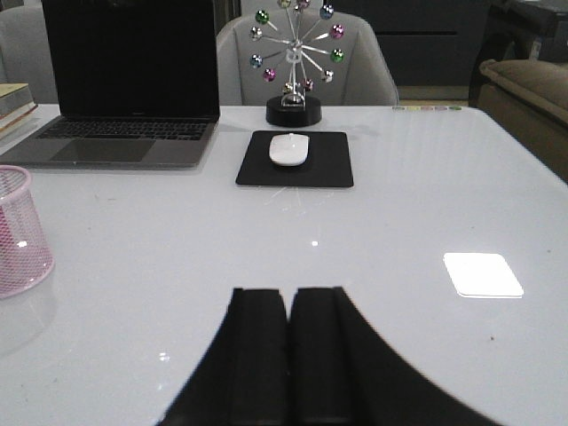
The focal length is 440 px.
- How far from pixel (107, 241) is pixel (316, 272)?
(A) 16.9 inches
(B) 9.3 inches
- B
- Which sits further from the lens, pixel (107, 241) or pixel (390, 175)?
(A) pixel (107, 241)
(B) pixel (390, 175)
- B
- What's the camera's distance to pixel (246, 327)?
(A) 1.9 inches
(B) 3.8 inches
- B
- Please identify which of pixel (559, 210) and pixel (316, 272) is nearest the camera.
(A) pixel (559, 210)
(B) pixel (316, 272)
- B
- Which of these is closer to the viewer: pixel (71, 369) or pixel (54, 213)?
(A) pixel (54, 213)
(B) pixel (71, 369)
- B
- Roughly how far is pixel (390, 175) from pixel (559, 210) in the actual scene?
(A) 8.2 inches
(B) 16.6 inches
- A
